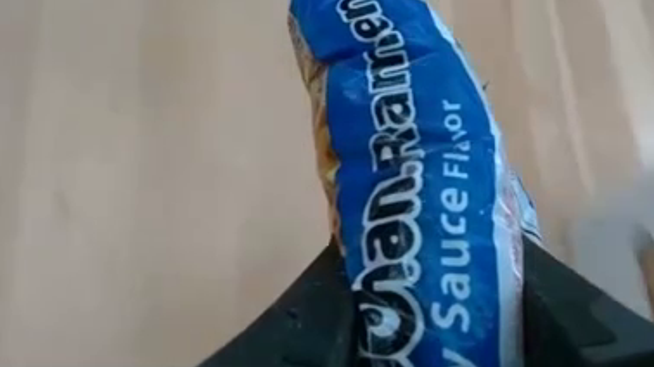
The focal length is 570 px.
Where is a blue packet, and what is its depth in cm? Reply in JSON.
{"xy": [419, 180], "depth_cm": 8.4}
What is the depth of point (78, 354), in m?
0.222
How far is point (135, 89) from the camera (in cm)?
26.6
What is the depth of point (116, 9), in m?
0.275
